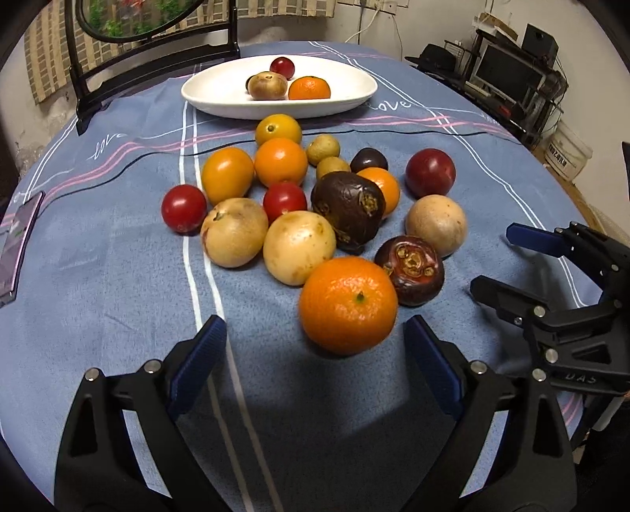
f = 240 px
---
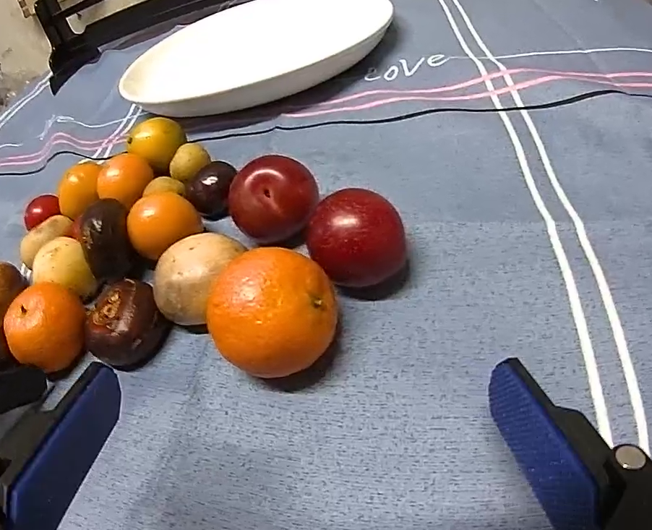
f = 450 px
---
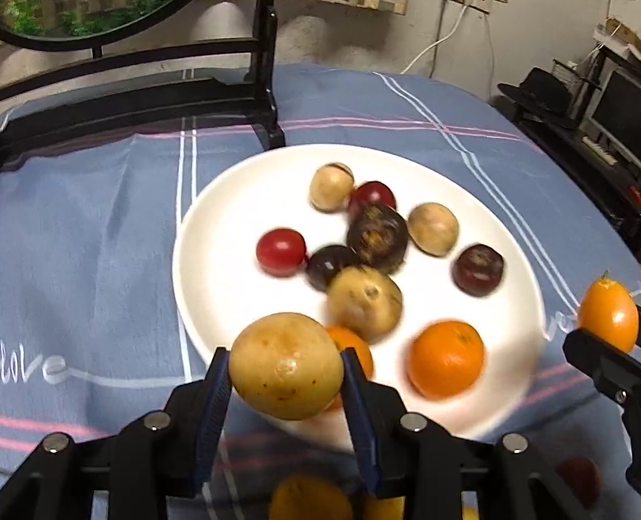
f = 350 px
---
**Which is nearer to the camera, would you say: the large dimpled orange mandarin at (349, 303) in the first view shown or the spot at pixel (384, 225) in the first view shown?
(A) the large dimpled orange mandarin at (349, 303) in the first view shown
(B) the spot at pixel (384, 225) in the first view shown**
A

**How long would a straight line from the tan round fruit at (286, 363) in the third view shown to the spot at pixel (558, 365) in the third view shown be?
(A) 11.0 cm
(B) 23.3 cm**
B

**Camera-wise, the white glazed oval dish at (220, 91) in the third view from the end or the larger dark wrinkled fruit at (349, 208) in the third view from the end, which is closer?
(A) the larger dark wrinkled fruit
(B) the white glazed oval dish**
A

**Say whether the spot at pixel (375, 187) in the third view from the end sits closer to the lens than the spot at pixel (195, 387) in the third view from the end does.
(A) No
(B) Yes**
A

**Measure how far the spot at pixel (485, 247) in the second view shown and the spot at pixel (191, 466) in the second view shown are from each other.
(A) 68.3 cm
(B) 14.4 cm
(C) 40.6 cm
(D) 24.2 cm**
B

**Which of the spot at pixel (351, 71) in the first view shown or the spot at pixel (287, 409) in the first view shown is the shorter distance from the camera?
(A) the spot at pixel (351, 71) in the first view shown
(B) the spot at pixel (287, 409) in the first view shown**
B

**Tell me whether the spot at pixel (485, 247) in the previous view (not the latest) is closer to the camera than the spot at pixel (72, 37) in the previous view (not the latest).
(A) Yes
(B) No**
A

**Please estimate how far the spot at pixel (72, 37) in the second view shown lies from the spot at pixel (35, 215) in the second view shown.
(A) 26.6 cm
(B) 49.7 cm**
B

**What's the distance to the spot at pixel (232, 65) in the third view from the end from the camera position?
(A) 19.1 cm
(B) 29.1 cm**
B

